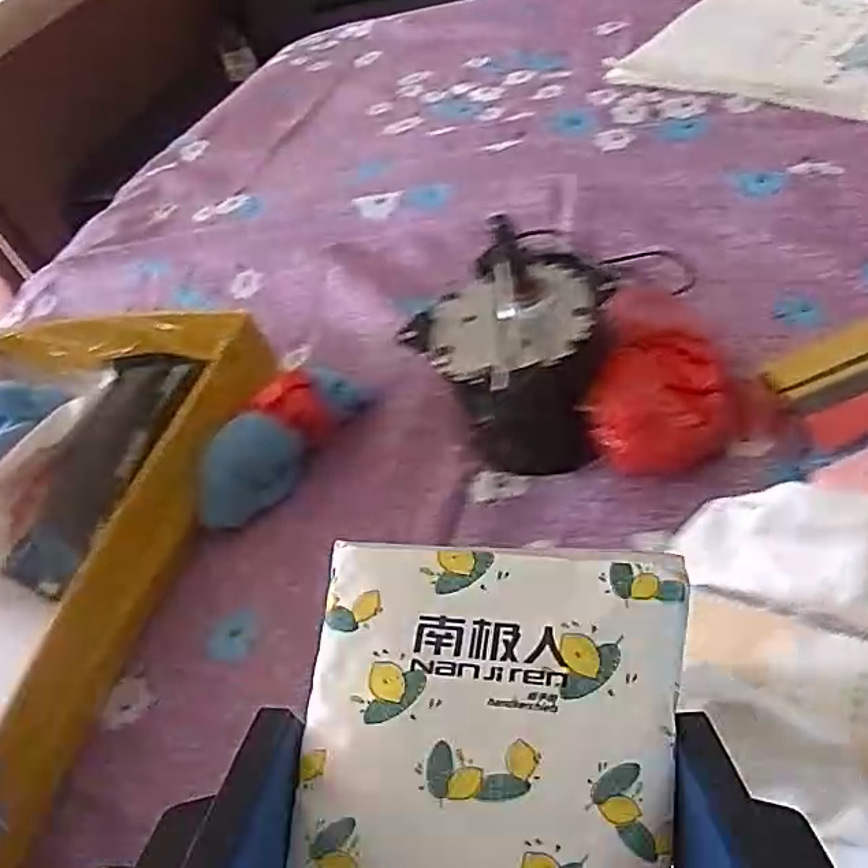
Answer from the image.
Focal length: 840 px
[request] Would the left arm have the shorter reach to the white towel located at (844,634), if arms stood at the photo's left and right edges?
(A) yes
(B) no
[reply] B
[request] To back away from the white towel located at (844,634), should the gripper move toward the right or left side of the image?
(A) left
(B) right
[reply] A
